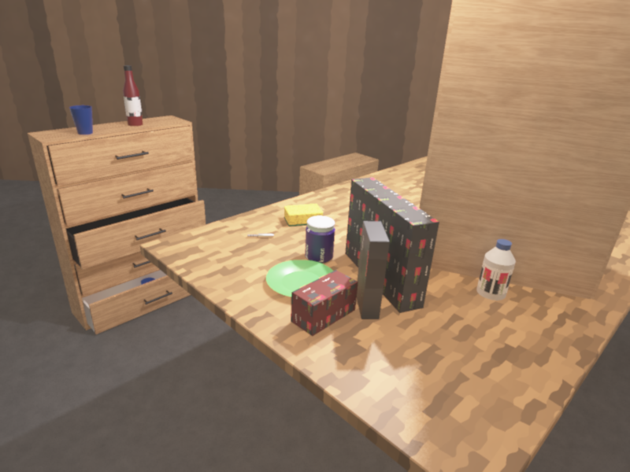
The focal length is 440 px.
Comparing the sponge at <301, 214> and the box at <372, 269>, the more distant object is the sponge.
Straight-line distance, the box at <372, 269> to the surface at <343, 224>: 47.0 cm.
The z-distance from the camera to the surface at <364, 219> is 101.8 cm.
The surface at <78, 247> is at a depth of 168.4 cm.
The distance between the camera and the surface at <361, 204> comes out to 101.9 cm.
